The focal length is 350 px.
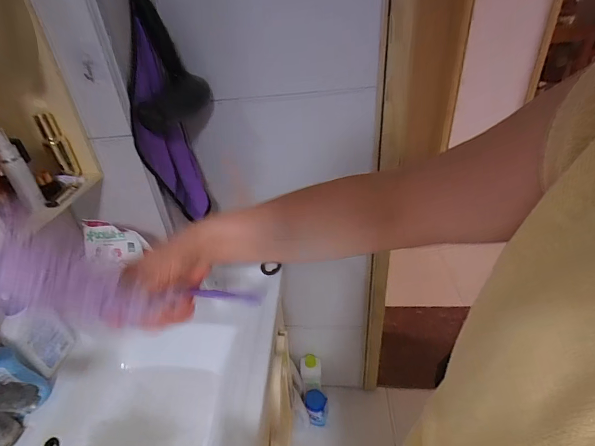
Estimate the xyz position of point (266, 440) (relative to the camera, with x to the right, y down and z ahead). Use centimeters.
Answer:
(-5.8, 39.0, 59.6)

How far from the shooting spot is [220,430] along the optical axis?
575 mm

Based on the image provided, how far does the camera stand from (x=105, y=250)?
2.183 ft

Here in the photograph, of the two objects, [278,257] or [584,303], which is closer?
[584,303]

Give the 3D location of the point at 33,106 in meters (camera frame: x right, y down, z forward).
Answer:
(-0.479, -0.209, 0.613)

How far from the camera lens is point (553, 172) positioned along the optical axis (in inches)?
8.68

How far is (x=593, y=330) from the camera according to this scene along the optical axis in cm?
18.3

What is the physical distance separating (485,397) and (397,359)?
1402mm

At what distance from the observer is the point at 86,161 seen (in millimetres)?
688

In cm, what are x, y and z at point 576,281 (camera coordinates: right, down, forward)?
(15.2, 3.3, 19.8)

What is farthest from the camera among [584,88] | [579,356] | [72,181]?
[72,181]

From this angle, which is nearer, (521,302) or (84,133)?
(521,302)

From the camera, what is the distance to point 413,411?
4.570ft

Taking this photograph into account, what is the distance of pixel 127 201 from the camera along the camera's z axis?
0.76 meters

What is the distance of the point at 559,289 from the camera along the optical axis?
0.21 metres

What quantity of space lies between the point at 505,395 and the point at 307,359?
1191 mm

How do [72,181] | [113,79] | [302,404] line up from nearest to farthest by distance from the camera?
1. [113,79]
2. [72,181]
3. [302,404]

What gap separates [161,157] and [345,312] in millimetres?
849

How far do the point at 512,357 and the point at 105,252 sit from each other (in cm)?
68.0

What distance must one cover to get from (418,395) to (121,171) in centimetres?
139.2

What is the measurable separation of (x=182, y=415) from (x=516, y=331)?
1.967ft

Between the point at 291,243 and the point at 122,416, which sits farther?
the point at 122,416

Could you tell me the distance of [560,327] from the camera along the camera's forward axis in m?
0.20
